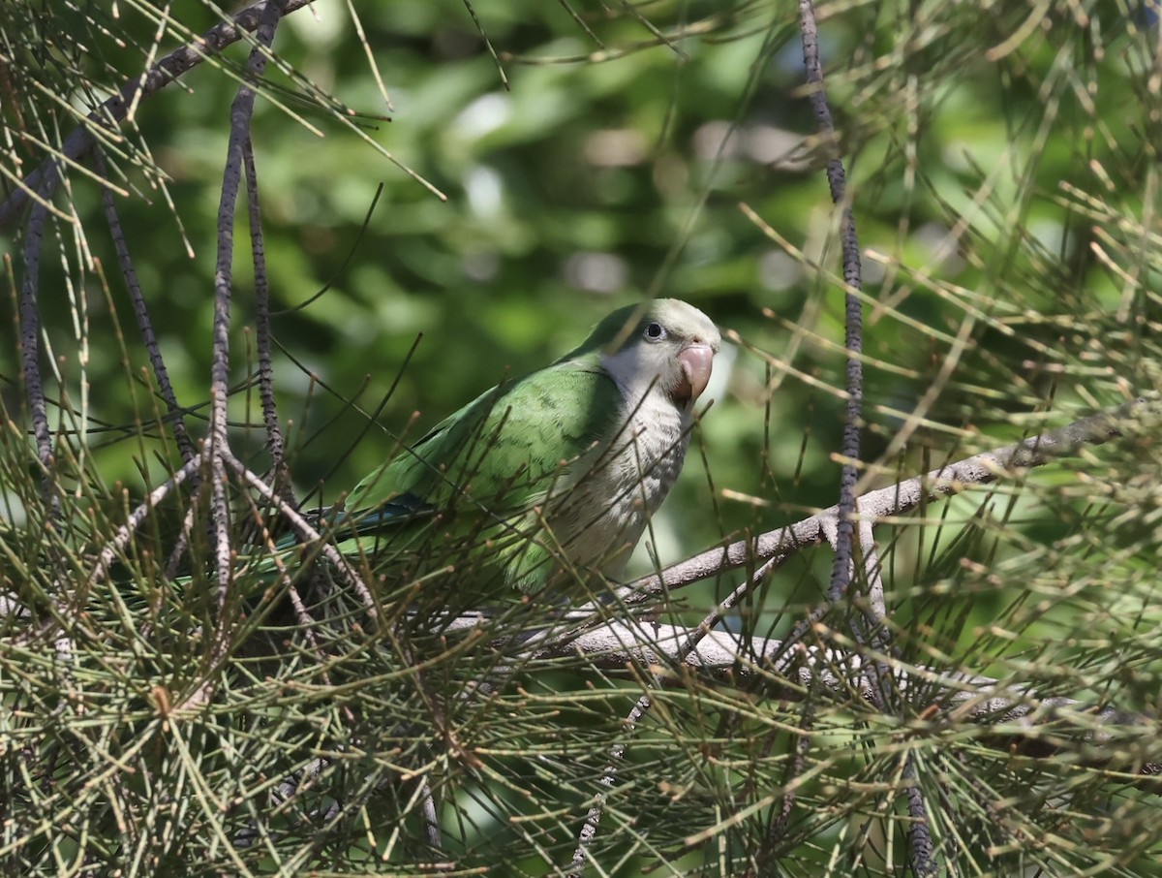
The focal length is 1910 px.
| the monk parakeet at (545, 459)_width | 0.09 metres |
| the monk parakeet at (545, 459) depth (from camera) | 0.79 metres |
